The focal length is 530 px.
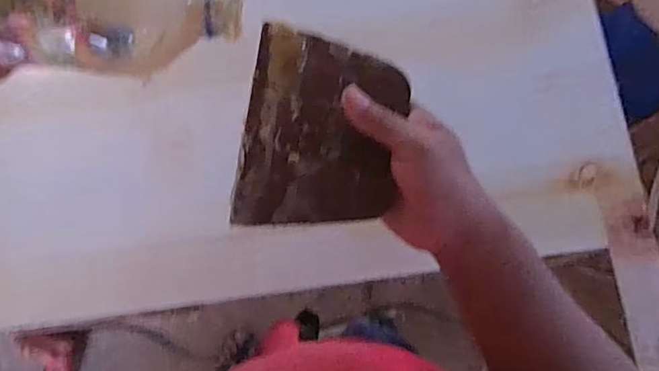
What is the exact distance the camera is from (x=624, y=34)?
1.571 meters

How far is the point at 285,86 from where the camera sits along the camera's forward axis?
0.382 metres

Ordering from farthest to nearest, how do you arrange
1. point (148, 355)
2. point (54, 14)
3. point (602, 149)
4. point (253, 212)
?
point (148, 355) → point (602, 149) → point (253, 212) → point (54, 14)

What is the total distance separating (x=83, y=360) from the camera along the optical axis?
1408 mm

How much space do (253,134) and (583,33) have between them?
56.7cm

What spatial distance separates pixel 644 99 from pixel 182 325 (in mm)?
1472

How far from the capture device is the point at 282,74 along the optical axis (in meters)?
0.382

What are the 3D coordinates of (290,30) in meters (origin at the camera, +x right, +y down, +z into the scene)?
(-0.028, -0.111, 0.383)

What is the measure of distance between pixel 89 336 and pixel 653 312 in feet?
4.278

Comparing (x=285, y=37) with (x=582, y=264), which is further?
(x=582, y=264)

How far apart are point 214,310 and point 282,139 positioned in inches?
46.47

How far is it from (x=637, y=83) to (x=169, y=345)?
1531 mm

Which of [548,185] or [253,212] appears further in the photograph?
[548,185]

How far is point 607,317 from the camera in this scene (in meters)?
0.683

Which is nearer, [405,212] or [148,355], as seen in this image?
[405,212]

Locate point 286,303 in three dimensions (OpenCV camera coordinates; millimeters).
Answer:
(-121, 330, 1493)

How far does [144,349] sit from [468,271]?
1259 mm

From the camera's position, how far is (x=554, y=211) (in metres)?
0.723

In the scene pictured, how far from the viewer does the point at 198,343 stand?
1.456 m

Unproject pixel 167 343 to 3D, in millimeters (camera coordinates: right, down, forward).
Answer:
(-441, 428, 1448)

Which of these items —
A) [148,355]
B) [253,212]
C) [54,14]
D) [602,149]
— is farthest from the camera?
[148,355]

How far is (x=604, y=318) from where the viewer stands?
2.247 feet

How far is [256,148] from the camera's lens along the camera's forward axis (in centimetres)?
37.9
